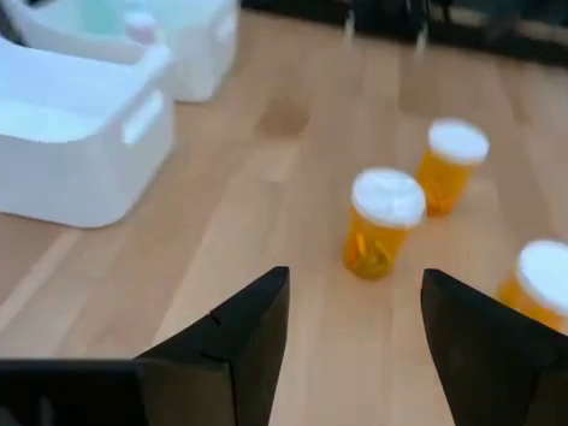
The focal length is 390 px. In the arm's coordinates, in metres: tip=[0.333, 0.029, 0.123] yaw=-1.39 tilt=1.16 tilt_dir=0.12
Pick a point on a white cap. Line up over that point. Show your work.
White cap: at (388, 194)
Going straight down, the gripper lands: below the picture
Offset right in the picture: about 0.038 m
Offset up in the picture: about 0.113 m
Picture right, in the arm's axes = (cos(yaw), sin(yaw)) = (cos(-1.39), sin(-1.39)) = (0.180, -0.984)
Picture up, in the arm's axes = (-sin(yaw), cos(yaw)) = (0.984, 0.180)
Move = offset right * picture right + offset up * picture up = 0.038 * (0.180, -0.984) + 0.113 * (0.984, 0.180) = (0.118, -0.017) m
Target = tip + move = (0.333, 0.029) + (0.118, -0.017) = (0.451, 0.012) m
Length of the move = sqrt(0.118^2 + (-0.017)^2) = 0.119 m
Lined up before moving (within 0.02 m)? 0.119 >= 0.02, so no
